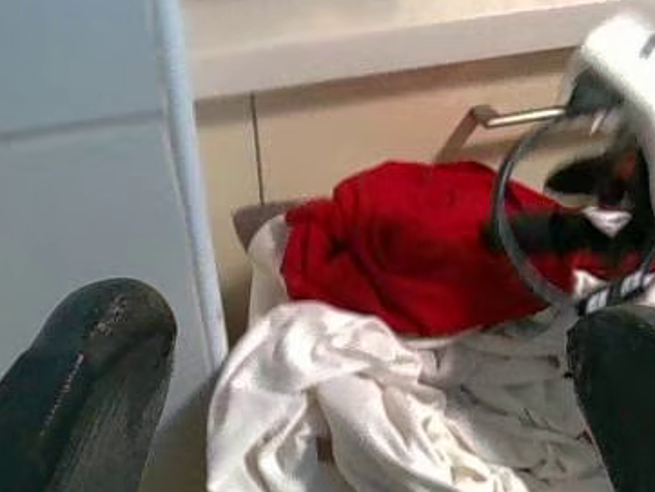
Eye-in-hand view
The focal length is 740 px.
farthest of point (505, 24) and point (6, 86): Point (505, 24)
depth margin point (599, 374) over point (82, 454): 0.031 meters
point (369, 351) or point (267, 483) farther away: Point (369, 351)
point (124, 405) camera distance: 0.081 meters
